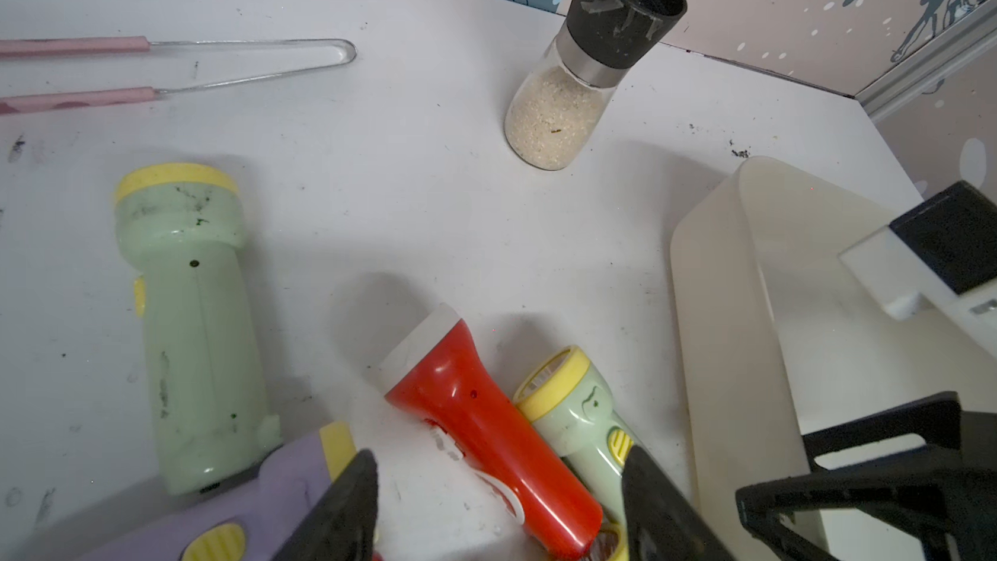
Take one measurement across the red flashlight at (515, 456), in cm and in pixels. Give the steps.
True size ≈ 11.5 cm
Edge pixels: (405, 338), (593, 539)
Size in the image = √((593 − 405)² + (539 − 338)²) = 275 px
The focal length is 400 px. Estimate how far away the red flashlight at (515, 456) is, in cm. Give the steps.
Distance = focal length × true size / size in the image = 400 × 11.5 / 275 = 16.7 cm
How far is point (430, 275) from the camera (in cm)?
23.6
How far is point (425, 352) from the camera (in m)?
0.170
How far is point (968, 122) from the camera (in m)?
0.550
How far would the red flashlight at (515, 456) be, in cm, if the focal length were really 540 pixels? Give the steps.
Distance = focal length × true size / size in the image = 540 × 11.5 / 275 = 22.6 cm
